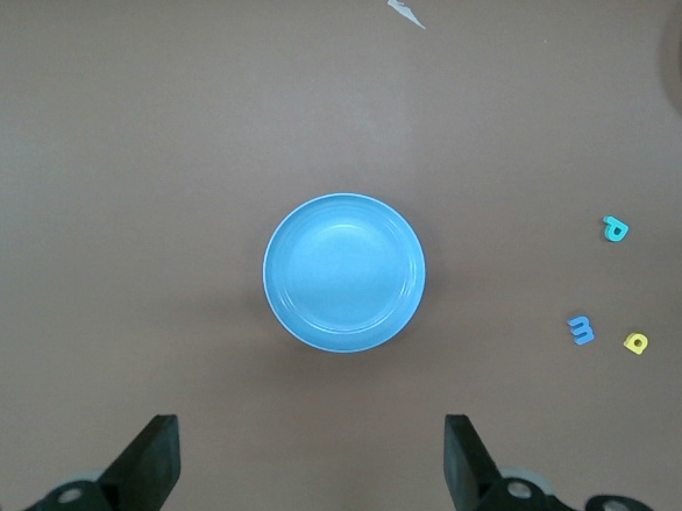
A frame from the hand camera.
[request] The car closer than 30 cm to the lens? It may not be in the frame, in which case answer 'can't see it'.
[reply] can't see it
[request] Can the camera see the blue plate right now?
[reply] yes
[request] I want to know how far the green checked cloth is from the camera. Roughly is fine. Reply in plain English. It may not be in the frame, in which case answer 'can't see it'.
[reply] can't see it
